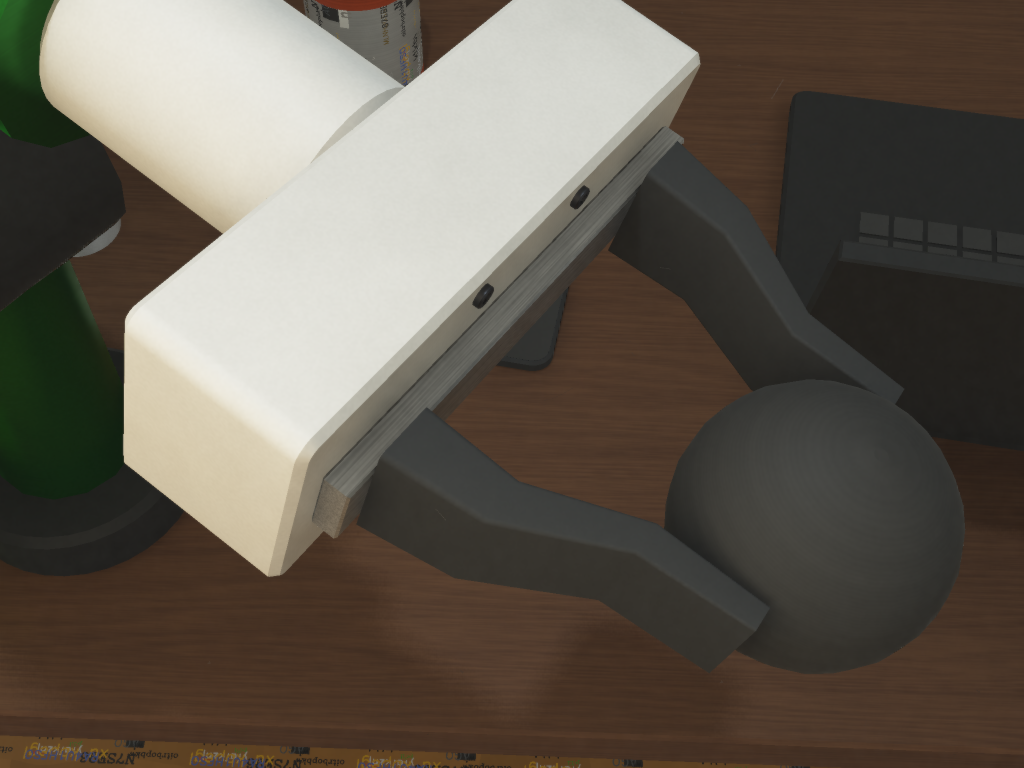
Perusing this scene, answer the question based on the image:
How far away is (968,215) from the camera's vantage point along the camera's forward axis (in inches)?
28.90

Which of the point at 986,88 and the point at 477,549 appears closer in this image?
the point at 477,549

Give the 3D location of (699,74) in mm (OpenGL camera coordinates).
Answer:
(120, 198, -819)

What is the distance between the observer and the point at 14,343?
507 millimetres

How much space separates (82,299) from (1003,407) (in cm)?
41.3

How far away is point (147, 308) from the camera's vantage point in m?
0.208

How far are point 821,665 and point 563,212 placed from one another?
9.9cm

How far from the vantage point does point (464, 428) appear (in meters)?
0.663

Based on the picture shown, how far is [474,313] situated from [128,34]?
8.7 centimetres

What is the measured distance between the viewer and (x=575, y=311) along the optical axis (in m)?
0.708

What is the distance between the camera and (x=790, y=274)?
2.323ft

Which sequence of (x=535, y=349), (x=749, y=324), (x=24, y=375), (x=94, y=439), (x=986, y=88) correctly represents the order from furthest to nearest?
(x=986, y=88) → (x=535, y=349) → (x=94, y=439) → (x=24, y=375) → (x=749, y=324)

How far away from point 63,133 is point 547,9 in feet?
0.367

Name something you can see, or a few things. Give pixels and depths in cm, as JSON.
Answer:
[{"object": "ball", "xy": [822, 521], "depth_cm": 22.3}]

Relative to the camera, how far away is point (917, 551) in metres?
0.226

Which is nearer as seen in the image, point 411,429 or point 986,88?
point 411,429

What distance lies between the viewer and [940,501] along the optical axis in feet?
0.755

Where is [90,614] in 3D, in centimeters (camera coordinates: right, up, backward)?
(-19.8, -10.8, -60.2)
